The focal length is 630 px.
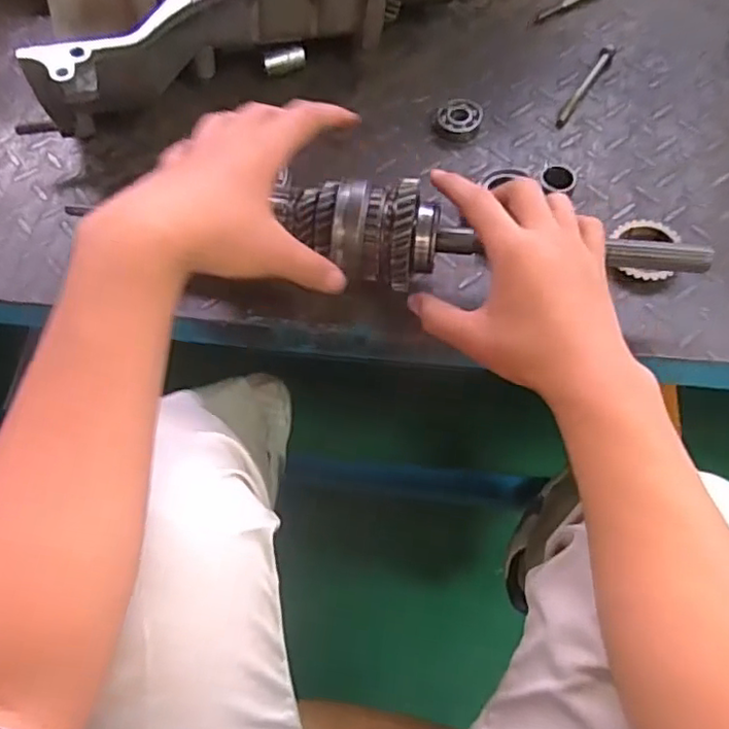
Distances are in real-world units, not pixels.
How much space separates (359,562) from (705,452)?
727 mm

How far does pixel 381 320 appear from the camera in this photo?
0.479 metres

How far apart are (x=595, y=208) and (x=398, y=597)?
649mm

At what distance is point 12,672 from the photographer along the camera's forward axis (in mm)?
267

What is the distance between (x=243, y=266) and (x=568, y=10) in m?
0.484

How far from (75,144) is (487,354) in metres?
0.429

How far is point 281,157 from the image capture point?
14.62 inches

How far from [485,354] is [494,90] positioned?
1.030ft

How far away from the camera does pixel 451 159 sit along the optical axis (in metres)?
0.562

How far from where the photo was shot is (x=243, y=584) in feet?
1.159

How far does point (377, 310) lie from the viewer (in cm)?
47.8

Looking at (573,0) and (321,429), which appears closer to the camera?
(573,0)

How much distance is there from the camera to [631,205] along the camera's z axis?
0.526 m

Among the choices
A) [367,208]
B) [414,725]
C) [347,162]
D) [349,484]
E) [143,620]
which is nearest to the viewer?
[143,620]

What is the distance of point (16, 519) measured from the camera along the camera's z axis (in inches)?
11.25

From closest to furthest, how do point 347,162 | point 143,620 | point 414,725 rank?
point 143,620
point 347,162
point 414,725

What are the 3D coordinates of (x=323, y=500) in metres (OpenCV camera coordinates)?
(-0.067, 0.222, 1.013)

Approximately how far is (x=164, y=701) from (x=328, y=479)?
0.696 m

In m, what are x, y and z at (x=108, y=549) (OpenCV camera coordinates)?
(-0.124, 0.089, 0.296)

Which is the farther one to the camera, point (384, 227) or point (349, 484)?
point (349, 484)

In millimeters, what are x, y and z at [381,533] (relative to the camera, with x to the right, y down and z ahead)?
(26, 266, 976)

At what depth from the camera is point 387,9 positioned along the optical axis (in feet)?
1.910

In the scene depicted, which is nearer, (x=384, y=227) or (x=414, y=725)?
(x=384, y=227)
